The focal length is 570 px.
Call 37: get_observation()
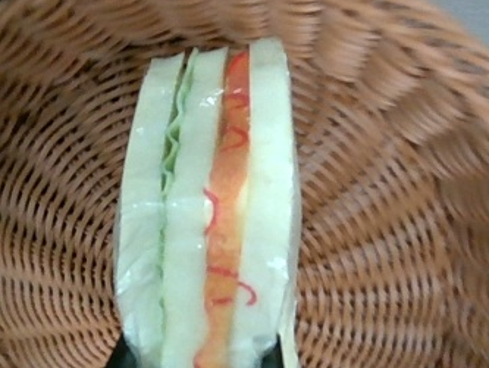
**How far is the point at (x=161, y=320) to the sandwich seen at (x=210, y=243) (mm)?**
22

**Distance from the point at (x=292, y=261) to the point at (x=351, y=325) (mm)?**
115

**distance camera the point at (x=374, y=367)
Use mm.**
257

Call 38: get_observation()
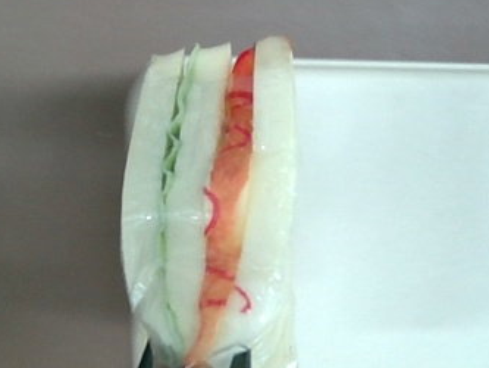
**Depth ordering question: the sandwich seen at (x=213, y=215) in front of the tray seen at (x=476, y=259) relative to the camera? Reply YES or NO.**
YES

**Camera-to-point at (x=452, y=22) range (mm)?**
319

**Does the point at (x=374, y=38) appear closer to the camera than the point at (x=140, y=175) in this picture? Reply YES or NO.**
NO

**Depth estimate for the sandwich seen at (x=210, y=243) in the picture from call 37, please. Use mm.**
143

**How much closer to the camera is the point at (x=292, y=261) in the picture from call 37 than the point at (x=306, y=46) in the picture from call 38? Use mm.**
172

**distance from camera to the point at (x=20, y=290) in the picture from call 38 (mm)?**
355

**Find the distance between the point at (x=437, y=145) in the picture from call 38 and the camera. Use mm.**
336

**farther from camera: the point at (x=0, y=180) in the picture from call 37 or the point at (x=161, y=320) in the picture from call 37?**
point at (x=0, y=180) in the picture from call 37

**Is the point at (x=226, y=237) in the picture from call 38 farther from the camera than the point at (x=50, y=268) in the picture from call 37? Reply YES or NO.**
NO

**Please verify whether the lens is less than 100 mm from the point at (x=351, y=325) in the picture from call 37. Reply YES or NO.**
NO

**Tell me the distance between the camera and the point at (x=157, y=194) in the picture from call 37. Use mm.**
148

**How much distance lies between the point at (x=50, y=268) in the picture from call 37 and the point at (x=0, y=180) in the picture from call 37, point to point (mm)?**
46

